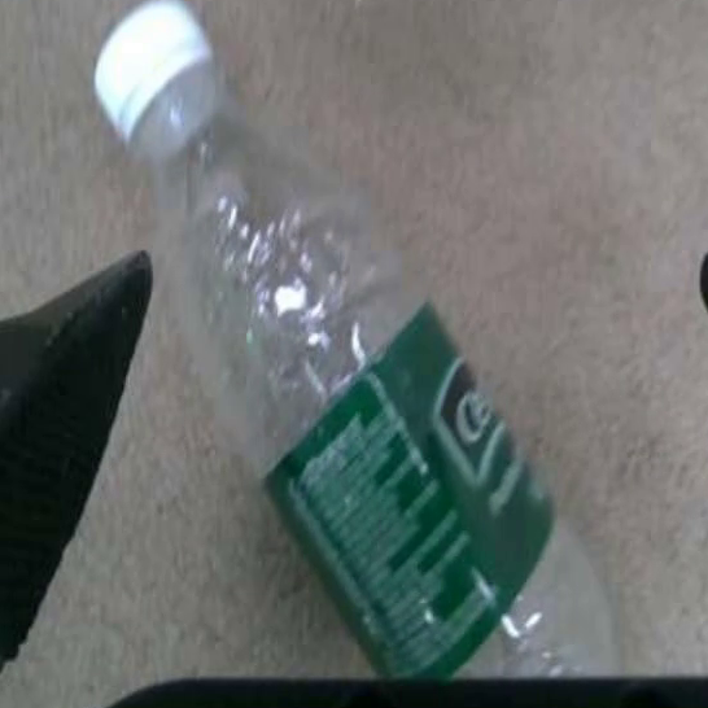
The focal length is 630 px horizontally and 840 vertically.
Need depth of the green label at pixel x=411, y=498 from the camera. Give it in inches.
6.2 inches
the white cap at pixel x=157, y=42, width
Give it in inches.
0.8 inches
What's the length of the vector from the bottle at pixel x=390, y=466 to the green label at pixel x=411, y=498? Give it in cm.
0.8 centimetres
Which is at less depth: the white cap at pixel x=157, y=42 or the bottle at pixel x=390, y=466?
the bottle
